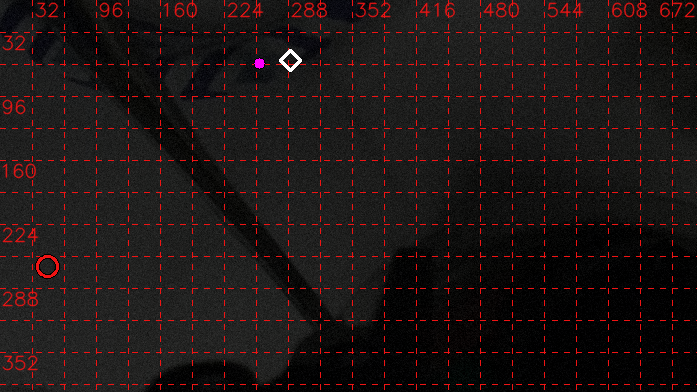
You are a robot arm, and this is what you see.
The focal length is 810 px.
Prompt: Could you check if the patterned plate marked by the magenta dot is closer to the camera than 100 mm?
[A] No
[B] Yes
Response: A

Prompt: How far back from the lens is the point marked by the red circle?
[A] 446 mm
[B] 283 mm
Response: B

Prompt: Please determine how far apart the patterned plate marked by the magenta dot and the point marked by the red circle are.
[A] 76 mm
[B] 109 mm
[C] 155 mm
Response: B

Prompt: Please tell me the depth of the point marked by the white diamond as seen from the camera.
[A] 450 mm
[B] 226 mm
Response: B

